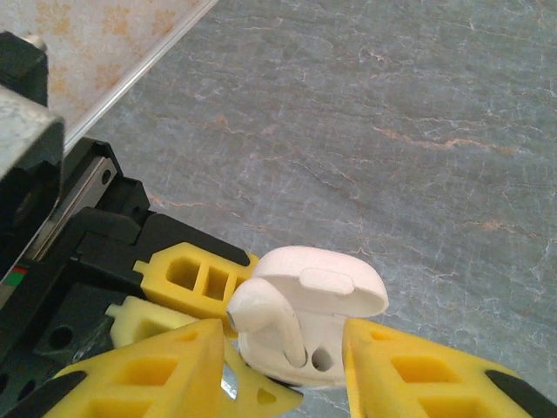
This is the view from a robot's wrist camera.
As seen in the photo, from the gripper the white rounded plastic charging case at [329, 286] is off to the right.
Relative to the white rounded plastic charging case at [329, 286], the earbud at [258, 306] is, in the camera's directions, 2 cm left, 0 cm down and 0 cm back.
